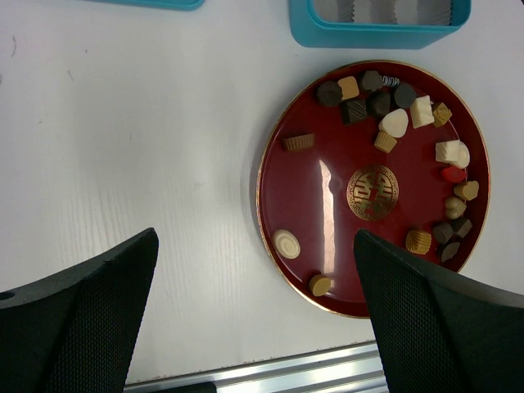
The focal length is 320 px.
The red round plate at pixel (x=303, y=184) is the target; the vertical direction the teal box at pixel (x=312, y=30) needs to travel in the image is down.
The sideways direction that takes the gripper away from the teal box at pixel (x=312, y=30) is left.
The sideways direction that takes the gripper toward the red round plate at pixel (x=303, y=184) is right.
Seen from the camera, the offset of the chocolate at pixel (x=328, y=92) from the teal box at pixel (x=312, y=30) is 0.8 inches to the right, 2.2 inches down and 1.0 inches forward.
